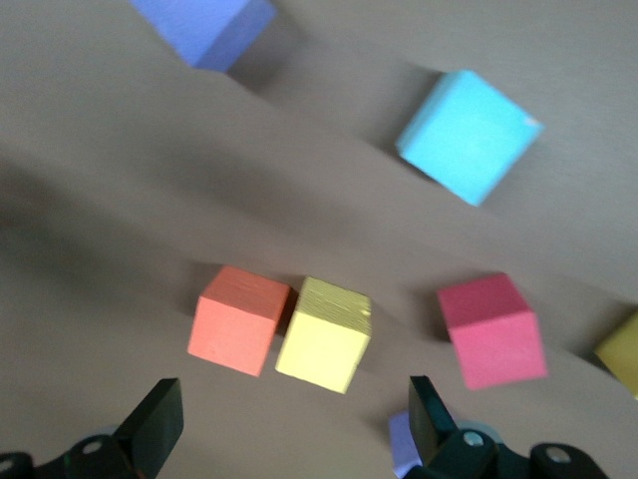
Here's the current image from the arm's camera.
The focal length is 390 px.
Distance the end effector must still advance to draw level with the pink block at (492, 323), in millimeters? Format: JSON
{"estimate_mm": 110}
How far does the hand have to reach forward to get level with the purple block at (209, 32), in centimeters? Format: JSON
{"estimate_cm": 8.4}
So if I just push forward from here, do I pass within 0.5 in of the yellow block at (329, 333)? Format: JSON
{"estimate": false}
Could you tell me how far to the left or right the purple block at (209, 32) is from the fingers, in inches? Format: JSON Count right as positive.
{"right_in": -2.1}
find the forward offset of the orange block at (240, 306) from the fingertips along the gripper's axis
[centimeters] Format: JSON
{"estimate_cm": 14.1}
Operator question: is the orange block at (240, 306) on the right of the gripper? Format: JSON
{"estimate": false}
